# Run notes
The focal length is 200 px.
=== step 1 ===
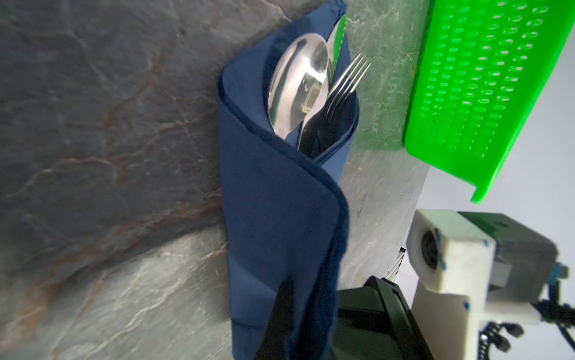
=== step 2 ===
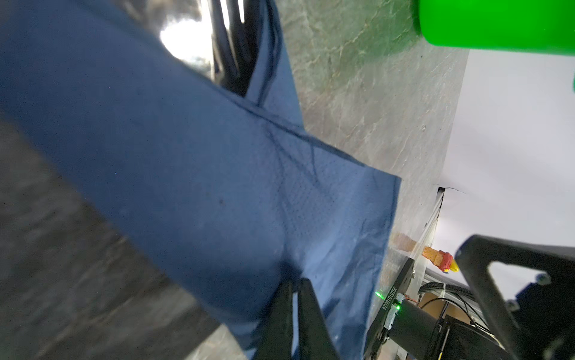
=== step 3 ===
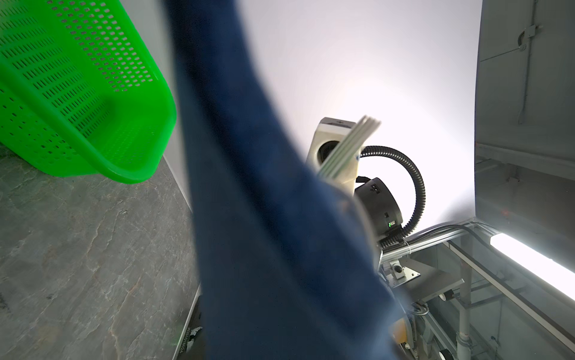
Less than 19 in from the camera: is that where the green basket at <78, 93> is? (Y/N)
Y

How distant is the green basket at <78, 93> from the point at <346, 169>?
16.6 in

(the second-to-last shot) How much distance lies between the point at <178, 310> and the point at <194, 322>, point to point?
0.4 in

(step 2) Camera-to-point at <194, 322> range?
3.0 in

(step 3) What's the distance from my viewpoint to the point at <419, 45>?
22.4 in

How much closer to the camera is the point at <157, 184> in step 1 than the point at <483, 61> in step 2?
9.3 in

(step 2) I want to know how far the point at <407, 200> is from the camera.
10.2 in

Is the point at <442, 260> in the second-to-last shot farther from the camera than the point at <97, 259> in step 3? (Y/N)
Y

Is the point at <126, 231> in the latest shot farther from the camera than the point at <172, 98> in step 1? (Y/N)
Y

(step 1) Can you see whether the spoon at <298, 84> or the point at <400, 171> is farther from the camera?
the point at <400, 171>

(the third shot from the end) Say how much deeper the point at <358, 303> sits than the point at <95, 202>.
2.5 in

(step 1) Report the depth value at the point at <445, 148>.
9.0 in

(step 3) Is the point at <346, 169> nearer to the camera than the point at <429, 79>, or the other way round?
the point at <346, 169>

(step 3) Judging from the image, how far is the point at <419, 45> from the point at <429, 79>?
3.8 in

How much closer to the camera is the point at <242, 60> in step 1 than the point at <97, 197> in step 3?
8.4 in

